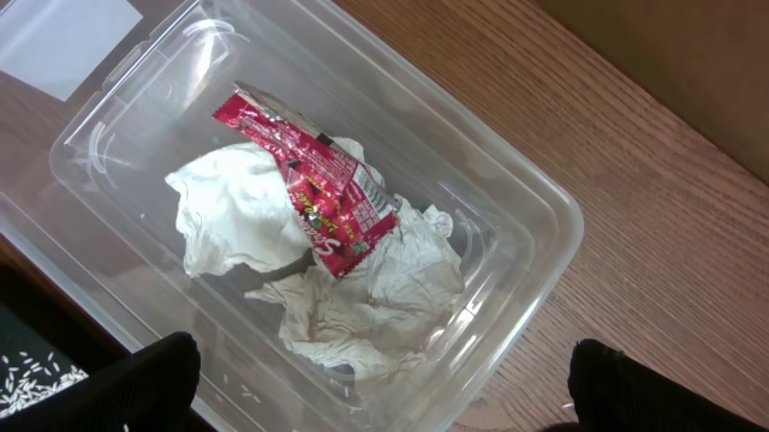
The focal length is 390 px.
the white paper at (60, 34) relative offset (hand frame) - 202 mm left / 69 mm up / 195 mm forward
